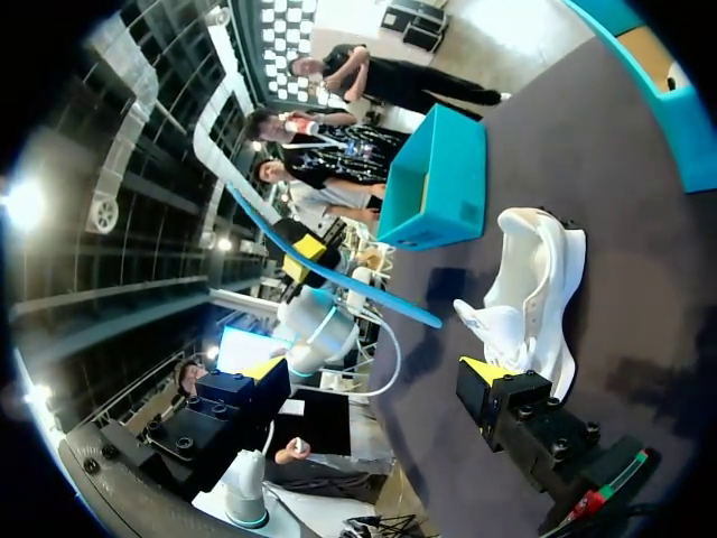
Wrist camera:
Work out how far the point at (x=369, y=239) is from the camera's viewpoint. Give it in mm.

about 2749 mm

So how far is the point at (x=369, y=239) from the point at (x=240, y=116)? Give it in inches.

about 219.1 in

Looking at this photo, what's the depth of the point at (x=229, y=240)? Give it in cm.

about 616.1 cm

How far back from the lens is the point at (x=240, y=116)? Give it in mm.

about 4522 mm

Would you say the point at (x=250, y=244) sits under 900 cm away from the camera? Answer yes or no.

yes

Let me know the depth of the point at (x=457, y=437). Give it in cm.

about 36.1 cm

